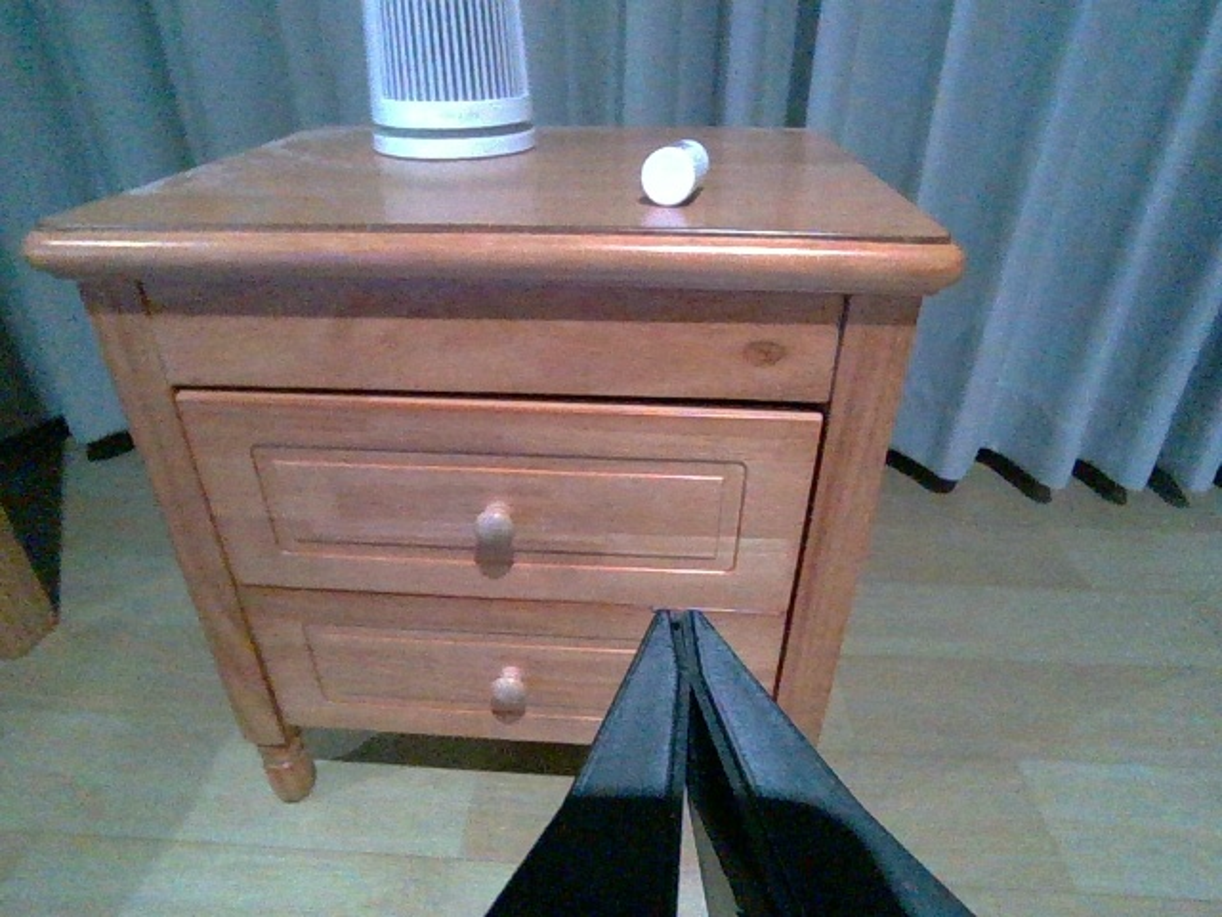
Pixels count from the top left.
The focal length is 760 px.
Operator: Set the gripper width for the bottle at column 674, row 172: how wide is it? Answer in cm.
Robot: 3.1 centimetres
